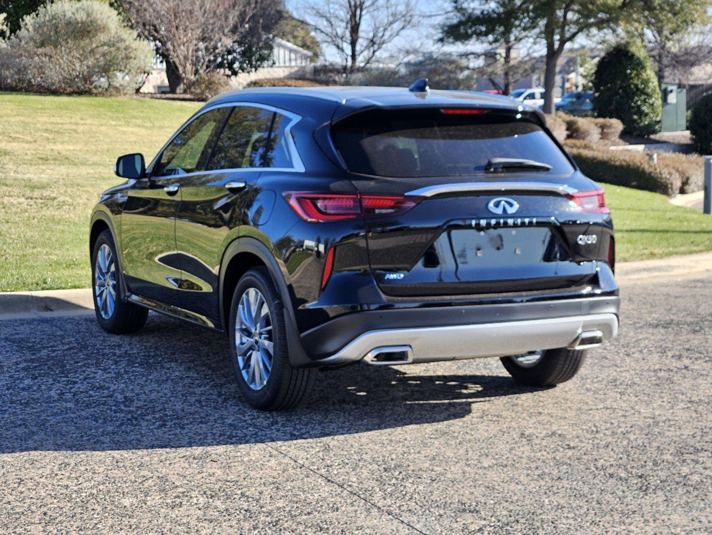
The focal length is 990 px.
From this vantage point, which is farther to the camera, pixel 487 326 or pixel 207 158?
pixel 207 158

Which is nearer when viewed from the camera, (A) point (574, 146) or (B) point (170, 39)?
(A) point (574, 146)

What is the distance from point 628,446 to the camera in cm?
498

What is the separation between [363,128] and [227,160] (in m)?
1.16

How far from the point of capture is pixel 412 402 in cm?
582

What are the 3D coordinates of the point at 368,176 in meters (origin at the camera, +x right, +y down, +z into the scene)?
(0.06, -0.46, 5.02)

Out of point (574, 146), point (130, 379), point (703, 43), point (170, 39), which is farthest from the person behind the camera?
point (703, 43)

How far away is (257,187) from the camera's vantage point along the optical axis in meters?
5.46

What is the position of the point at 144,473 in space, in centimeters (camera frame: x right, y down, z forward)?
(-97, 94, 452)

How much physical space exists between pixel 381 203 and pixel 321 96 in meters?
0.96

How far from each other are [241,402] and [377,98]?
6.27 feet

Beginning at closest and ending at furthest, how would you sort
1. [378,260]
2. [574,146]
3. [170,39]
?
1. [378,260]
2. [574,146]
3. [170,39]

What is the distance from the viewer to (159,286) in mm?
6777

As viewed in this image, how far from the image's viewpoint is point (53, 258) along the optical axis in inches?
421

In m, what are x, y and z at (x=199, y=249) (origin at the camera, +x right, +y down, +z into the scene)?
(-0.97, -0.11, 6.10)

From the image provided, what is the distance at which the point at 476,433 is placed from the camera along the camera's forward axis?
5.19 m

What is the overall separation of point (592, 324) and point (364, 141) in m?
1.56

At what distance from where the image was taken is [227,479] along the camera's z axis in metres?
4.44

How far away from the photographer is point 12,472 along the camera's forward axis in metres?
4.53

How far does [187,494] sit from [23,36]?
27039mm

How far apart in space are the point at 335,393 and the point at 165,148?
7.27 ft

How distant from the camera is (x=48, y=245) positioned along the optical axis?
37.8 ft

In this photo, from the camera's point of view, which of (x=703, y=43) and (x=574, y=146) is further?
(x=703, y=43)
